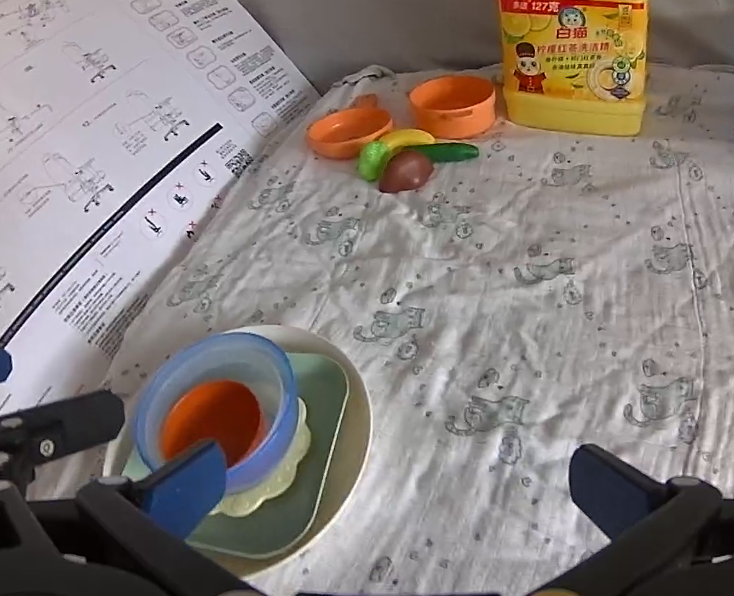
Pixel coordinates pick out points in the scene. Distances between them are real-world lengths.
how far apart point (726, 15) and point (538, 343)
0.496 m
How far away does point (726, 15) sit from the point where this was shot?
0.459 m
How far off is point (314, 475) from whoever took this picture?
0.287 m
